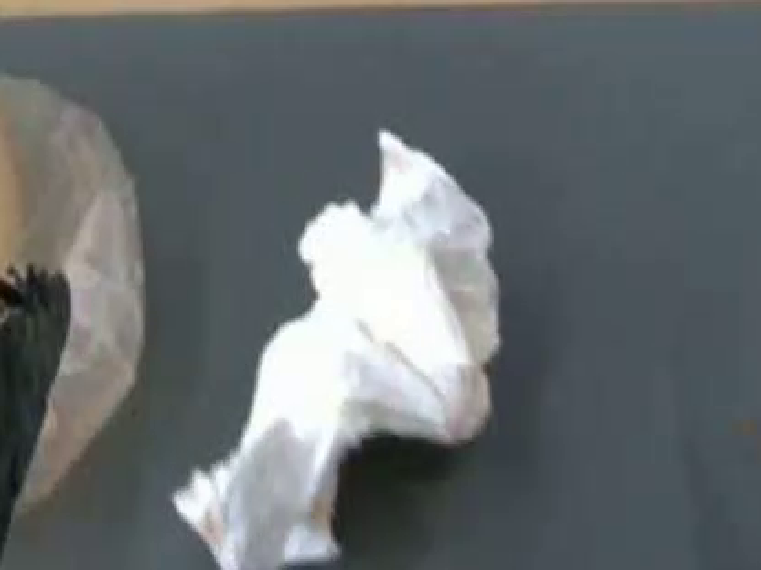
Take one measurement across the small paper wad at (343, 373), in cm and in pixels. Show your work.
Real size ≈ 3.7 cm
Edge pixels: (271, 338), (473, 437)
Apparent size = √((473 − 271)² + (437 − 338)²) = 225 px
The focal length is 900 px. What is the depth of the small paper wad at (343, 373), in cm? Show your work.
Distance from the camera = focal length × real size / apparent size = 900 × 3.7 / 225 = 14.8 cm
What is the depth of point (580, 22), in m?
0.232
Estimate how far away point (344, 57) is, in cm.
23.4
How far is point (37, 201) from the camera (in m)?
0.196
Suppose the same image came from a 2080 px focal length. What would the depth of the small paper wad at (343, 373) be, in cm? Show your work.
Distance from the camera = focal length × real size / apparent size = 2080 × 3.7 / 225 = 34.2 cm
